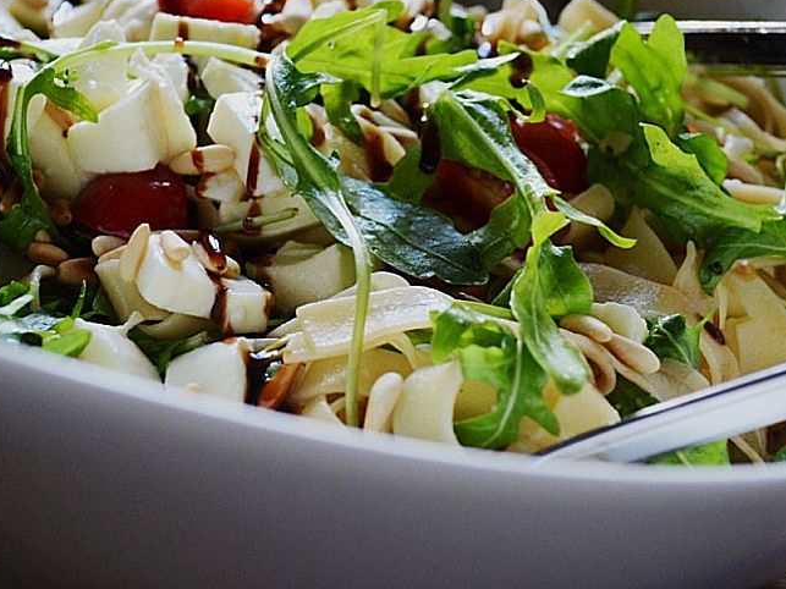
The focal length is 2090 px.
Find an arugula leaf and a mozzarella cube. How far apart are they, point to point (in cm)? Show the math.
Arugula leaf: at (318, 193), depth ≈ 40.1 cm
Mozzarella cube: at (133, 131), depth ≈ 40.6 cm
Difference in the image plane ≈ 3.8 cm
Depth difference = 40.6 − 40.1 = 0.5 cm
Straight-line distance = √(difference in the image plane² + depth difference²) = √(3.8² + 0.5²) = 3.8 cm
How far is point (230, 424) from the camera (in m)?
0.296
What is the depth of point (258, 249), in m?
0.422
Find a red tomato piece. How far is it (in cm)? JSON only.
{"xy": [132, 202], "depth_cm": 40.9}
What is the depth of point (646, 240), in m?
0.440
